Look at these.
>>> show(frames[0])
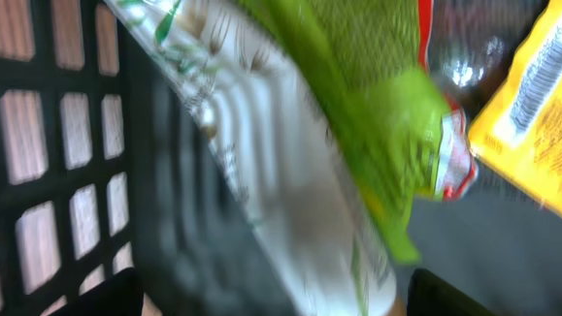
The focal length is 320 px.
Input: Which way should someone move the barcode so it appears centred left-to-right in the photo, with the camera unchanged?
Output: Left.
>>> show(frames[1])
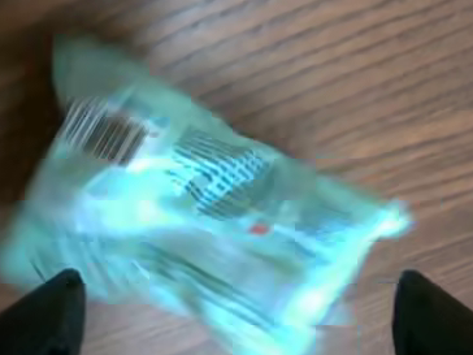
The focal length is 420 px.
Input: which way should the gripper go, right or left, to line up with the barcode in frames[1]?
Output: Left.
